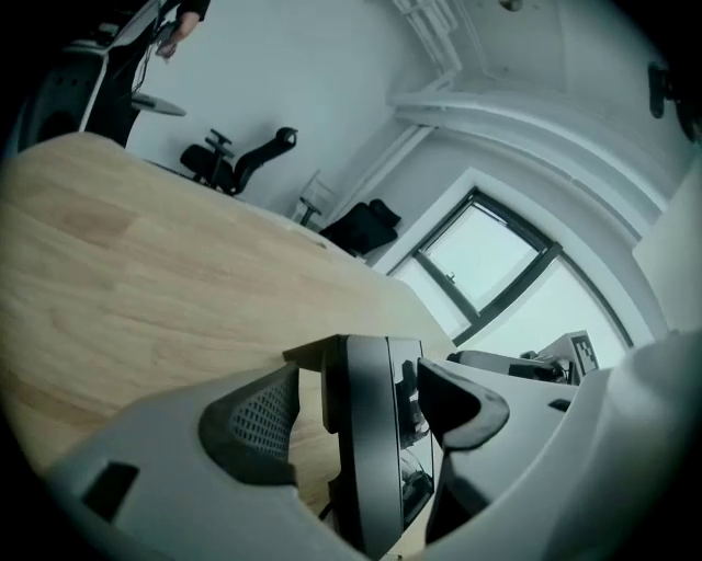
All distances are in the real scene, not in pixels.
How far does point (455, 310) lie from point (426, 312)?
0.842 metres

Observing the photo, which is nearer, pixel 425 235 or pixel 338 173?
pixel 425 235

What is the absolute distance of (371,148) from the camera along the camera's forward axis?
1.874 m

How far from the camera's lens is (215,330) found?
0.136 meters

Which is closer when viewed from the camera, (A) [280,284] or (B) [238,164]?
(A) [280,284]

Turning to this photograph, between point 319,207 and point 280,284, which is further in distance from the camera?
point 319,207

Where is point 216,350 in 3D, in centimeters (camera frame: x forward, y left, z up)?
(12.5, 13.3, -6.6)

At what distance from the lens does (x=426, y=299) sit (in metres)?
1.656

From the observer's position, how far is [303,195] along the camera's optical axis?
1.970 meters

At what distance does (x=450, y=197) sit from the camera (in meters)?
1.445

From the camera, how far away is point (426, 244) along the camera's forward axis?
1.749m

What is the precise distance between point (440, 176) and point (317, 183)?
147.1 centimetres

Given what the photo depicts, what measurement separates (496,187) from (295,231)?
1796mm

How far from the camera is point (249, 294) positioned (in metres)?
0.199

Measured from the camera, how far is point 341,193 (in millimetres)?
2189

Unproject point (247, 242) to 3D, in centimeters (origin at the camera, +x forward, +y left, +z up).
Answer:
(26.4, 19.4, 7.0)

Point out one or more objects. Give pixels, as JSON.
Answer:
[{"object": "telephone", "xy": [368, 461]}]

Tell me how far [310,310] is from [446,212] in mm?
1867
